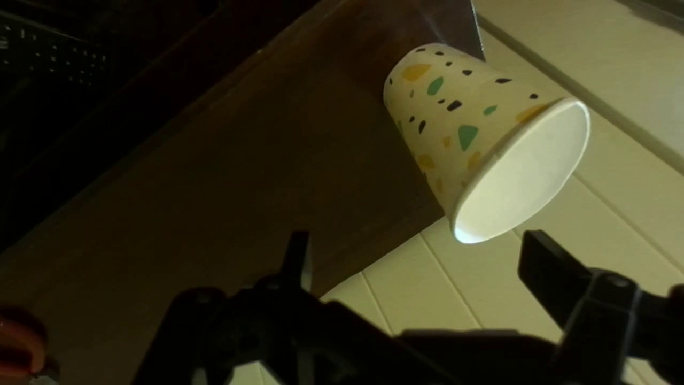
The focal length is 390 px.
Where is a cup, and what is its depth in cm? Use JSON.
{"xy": [495, 135], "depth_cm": 19.9}
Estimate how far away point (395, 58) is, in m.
0.256
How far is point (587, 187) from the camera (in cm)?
39.0
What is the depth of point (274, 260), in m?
0.366
